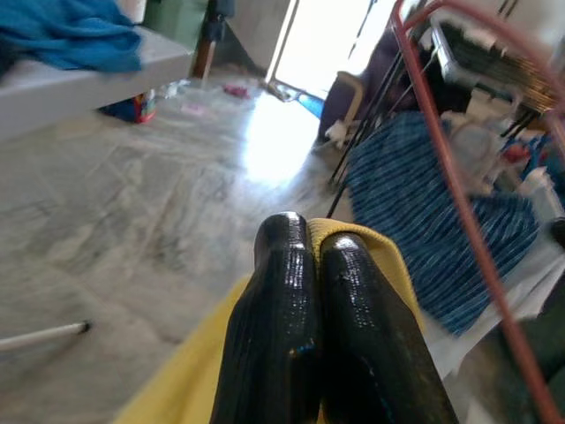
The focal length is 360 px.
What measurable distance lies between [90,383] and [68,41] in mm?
770

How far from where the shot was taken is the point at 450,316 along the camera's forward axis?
0.723m

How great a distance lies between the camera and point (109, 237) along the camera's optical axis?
3.736 feet

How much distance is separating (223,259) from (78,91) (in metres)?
0.916

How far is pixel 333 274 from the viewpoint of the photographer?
0.071m

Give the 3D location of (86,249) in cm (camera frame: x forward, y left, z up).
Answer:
(106.6, 59.2, -11.6)

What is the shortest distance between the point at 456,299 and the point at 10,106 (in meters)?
0.751

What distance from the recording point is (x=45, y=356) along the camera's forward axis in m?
0.831

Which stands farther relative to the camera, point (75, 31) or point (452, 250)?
point (452, 250)

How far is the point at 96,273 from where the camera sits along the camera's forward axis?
39.95 inches

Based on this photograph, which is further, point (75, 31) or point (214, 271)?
point (214, 271)

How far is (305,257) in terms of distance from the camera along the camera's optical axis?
0.077m

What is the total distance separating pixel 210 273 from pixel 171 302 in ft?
0.578

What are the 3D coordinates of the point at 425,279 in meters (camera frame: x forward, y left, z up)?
(0.751, -0.294, -0.144)

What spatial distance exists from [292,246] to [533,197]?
0.707 metres

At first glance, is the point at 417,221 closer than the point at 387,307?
No

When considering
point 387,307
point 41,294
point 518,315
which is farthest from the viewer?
point 41,294

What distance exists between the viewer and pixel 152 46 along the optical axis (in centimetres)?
53.0

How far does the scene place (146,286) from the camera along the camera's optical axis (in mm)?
1043

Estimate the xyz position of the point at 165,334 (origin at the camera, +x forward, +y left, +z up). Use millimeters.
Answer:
(949, 317, -328)

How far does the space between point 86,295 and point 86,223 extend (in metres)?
0.291

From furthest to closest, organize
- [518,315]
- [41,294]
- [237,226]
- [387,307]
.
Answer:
1. [237,226]
2. [41,294]
3. [518,315]
4. [387,307]

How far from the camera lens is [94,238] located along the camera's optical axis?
3.647 feet
